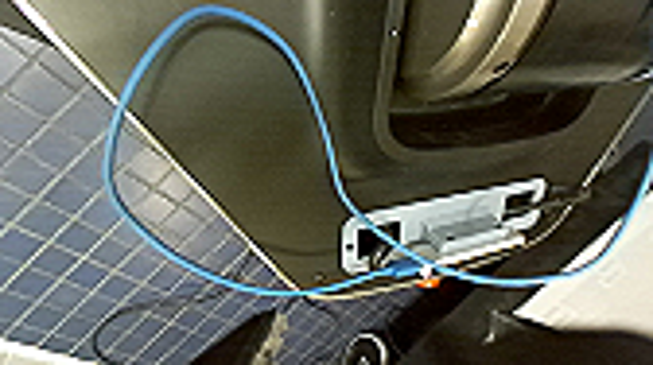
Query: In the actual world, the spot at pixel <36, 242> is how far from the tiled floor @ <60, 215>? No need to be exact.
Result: The estimated distance from the tiled floor @ <60, 215> to the spot at pixel <36, 242> is 2 inches.
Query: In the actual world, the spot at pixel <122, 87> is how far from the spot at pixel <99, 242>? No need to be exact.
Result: The estimated distance from the spot at pixel <99, 242> to the spot at pixel <122, 87> is 18 inches.
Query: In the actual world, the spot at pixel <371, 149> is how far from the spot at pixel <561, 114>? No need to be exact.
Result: The estimated distance from the spot at pixel <561, 114> to the spot at pixel <371, 149> is 7 inches.
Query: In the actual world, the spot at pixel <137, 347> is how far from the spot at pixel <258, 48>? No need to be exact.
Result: The estimated distance from the spot at pixel <258, 48> to the spot at pixel <137, 347> is 27 inches.
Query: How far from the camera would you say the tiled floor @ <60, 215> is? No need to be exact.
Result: The tiled floor @ <60, 215> sits 20 inches from the camera.
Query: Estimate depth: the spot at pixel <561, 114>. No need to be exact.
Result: The spot at pixel <561, 114> sits 12 inches from the camera.
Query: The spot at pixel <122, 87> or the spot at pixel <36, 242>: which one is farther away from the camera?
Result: Given the spot at pixel <122, 87> and the spot at pixel <36, 242>, the farther one from the lens is the spot at pixel <36, 242>.
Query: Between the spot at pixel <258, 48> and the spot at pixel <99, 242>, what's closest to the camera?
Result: Weighing the spot at pixel <258, 48> against the spot at pixel <99, 242> for camera distance, the nearer is the spot at pixel <258, 48>.
